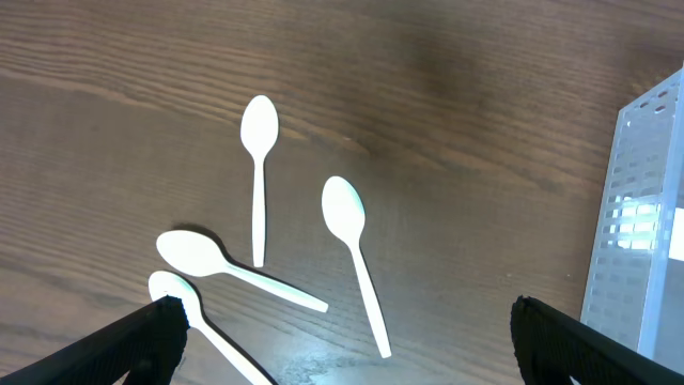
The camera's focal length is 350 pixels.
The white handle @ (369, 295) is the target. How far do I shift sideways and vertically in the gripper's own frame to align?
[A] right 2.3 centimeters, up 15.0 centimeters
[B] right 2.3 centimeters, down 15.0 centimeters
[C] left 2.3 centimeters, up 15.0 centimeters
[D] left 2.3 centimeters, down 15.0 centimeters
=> B
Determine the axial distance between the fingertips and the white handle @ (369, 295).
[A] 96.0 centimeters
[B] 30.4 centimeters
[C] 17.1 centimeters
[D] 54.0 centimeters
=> C
